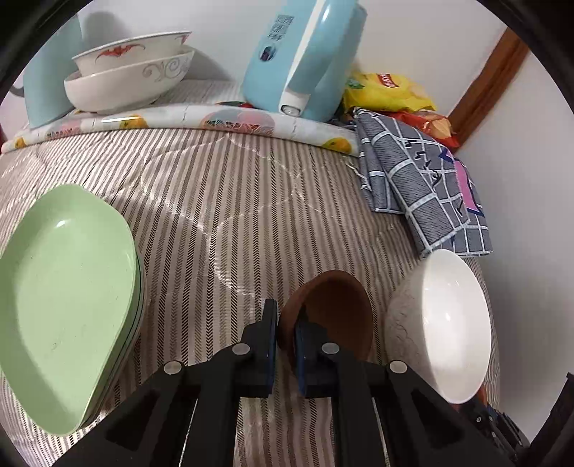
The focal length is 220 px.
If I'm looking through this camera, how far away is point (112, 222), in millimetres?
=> I'd estimate 88 millimetres.
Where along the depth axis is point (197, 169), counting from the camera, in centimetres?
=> About 18.3 centimetres.
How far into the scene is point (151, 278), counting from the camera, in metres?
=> I'd estimate 0.128 metres.
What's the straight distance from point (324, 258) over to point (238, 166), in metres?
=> About 0.119 metres apart.
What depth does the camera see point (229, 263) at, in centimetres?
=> About 15.1 centimetres.
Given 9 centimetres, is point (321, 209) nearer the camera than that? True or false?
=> False.
